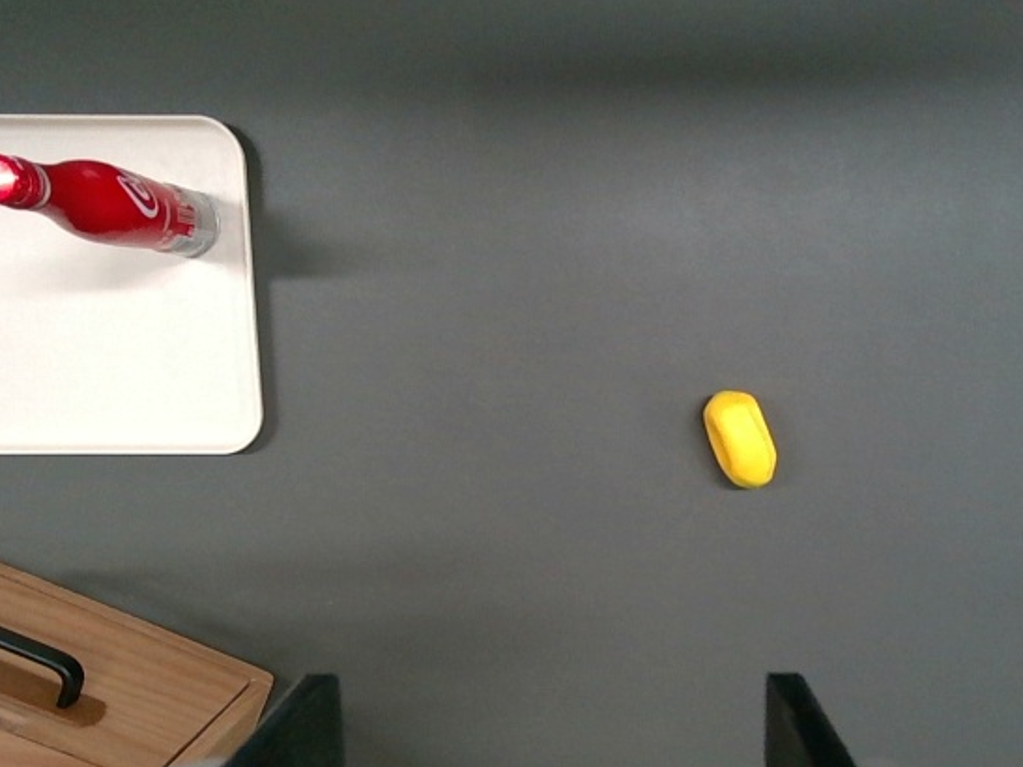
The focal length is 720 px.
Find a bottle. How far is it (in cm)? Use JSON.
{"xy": [105, 195], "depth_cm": 44.9}
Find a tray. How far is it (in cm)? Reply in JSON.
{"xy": [116, 365], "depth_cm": 59.1}
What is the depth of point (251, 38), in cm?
55.4
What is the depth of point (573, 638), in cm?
63.4
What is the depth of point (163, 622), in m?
0.627
